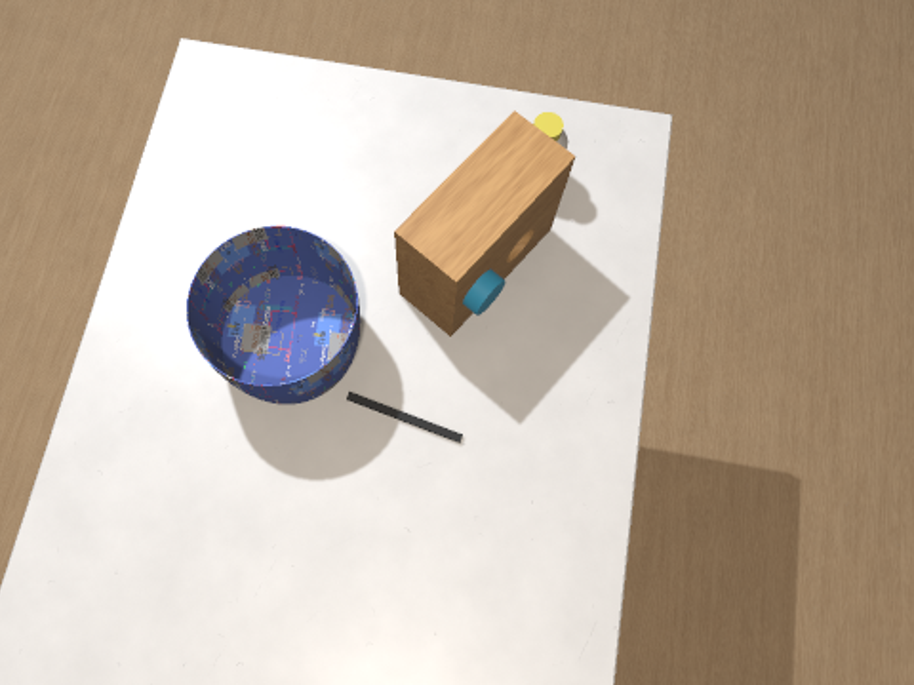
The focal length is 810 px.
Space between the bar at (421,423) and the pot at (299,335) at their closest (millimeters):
15 millimeters
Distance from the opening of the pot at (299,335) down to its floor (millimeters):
103 millimeters
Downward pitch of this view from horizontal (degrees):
72 degrees
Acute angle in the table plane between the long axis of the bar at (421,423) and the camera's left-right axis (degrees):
21 degrees
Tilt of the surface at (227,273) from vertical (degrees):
4 degrees
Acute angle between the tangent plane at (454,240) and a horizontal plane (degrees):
0 degrees
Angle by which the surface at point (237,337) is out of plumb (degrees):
90 degrees
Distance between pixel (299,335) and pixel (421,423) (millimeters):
159 millimeters
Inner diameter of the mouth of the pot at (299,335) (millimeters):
157 millimeters
